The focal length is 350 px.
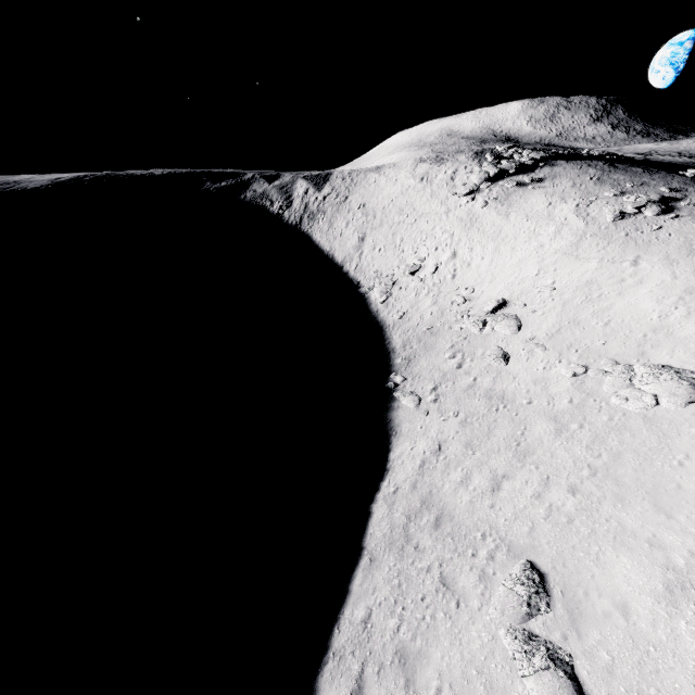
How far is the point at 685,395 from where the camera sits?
12445 millimetres

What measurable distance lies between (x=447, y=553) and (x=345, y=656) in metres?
3.87

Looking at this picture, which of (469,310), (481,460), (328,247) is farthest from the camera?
(328,247)

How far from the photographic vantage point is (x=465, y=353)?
20891mm

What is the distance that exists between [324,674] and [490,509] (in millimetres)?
6603

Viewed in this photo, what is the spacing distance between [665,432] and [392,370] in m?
13.0

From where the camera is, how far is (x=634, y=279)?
65.0ft

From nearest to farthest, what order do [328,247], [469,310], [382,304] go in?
1. [469,310]
2. [382,304]
3. [328,247]

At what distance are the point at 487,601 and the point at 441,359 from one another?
45.0ft

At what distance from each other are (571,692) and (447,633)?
8.23 ft

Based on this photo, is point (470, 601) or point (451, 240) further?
point (451, 240)

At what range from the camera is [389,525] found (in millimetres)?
11898

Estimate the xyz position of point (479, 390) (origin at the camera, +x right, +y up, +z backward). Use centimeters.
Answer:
(670, -218, -1766)

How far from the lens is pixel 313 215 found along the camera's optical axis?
39.8m

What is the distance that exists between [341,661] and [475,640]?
10.4 ft

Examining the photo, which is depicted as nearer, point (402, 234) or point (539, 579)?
point (539, 579)

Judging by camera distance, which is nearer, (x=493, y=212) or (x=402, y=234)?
(x=493, y=212)

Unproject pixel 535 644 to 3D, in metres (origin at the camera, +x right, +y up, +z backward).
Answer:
(4.11, -6.47, -7.57)

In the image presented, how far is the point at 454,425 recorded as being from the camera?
16.1 metres

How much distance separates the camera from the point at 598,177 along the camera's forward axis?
98.2 ft

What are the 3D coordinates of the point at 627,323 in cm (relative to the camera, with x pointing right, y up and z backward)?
(1413, 123, -1756)

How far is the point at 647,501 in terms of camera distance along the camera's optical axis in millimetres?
9914

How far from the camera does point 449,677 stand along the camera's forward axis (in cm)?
749
